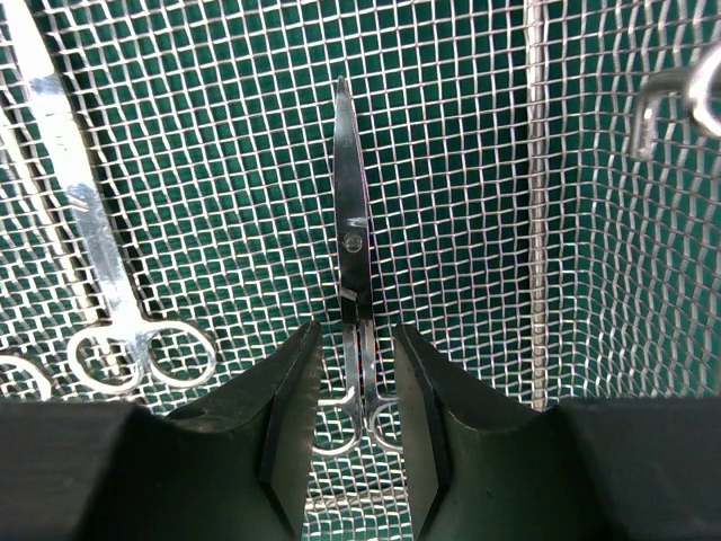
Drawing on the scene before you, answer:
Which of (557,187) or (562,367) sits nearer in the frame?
(557,187)

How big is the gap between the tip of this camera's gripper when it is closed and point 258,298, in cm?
3.2

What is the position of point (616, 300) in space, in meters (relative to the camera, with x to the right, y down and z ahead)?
(0.081, 0.010, 0.137)

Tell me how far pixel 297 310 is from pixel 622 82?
0.116 m

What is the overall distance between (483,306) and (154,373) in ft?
0.395

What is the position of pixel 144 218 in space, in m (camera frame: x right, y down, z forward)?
(-0.067, -0.016, 0.139)

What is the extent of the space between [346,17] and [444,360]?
0.092 metres

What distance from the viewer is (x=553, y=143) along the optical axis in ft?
0.428

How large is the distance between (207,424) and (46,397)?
5.56 inches

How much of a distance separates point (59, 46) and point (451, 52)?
10.6 cm

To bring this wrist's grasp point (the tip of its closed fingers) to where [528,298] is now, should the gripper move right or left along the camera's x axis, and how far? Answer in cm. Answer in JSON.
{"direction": "right", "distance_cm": 6.2}

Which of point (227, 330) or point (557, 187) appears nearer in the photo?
point (557, 187)

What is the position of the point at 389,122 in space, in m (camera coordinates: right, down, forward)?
(0.009, -0.042, 0.127)

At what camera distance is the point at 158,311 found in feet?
0.499

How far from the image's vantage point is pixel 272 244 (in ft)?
0.468

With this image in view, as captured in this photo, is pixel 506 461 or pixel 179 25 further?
pixel 179 25

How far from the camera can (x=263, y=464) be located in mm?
66

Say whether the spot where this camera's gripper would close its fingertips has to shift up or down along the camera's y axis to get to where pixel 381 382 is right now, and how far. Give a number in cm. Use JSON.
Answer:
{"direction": "down", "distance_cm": 2.4}

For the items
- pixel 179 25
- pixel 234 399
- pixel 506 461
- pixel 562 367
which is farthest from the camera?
pixel 562 367

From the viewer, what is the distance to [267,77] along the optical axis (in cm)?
12.2

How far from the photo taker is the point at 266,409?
0.075m

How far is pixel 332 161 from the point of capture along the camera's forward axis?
0.132 m

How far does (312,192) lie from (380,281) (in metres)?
0.037

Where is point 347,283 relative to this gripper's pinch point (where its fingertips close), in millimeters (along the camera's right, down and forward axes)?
(-1, -14, -2)

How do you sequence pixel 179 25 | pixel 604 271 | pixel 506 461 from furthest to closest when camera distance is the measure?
pixel 604 271 > pixel 179 25 > pixel 506 461

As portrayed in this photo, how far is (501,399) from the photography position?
0.079 meters

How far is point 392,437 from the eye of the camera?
0.177 metres
